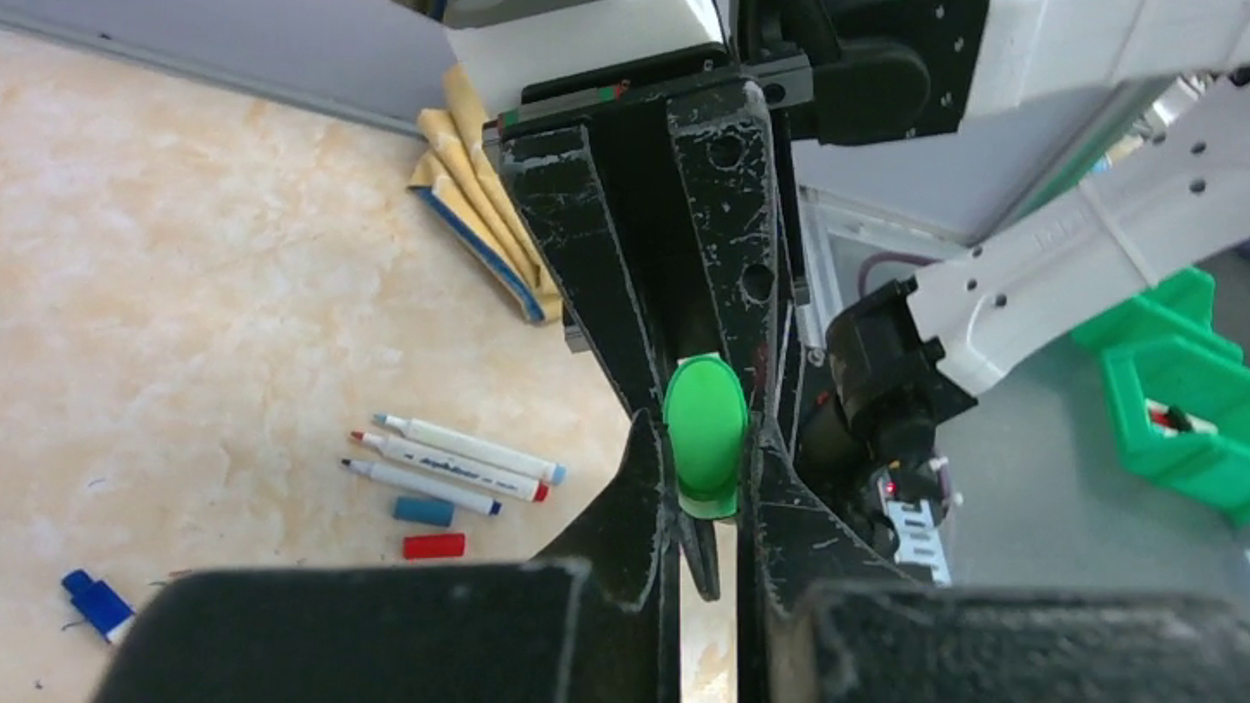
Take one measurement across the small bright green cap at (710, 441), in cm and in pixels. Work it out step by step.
Real size ≈ 2.9 cm
Opposite edges: (694, 358), (726, 518)
Size in pixels = sqrt((726 - 694)^2 + (518 - 358)^2) = 163 px
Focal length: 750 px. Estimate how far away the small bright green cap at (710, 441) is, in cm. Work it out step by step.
Distance from the camera = focal length * real size / size in pixels = 750 * 2.9 / 163 = 13.3 cm
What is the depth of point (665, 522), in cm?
9.4
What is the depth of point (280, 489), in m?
0.365
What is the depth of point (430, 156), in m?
0.498
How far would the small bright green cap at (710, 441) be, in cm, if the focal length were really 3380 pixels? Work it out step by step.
Distance from the camera = focal length * real size / size in pixels = 3380 * 2.9 / 163 = 60.1 cm
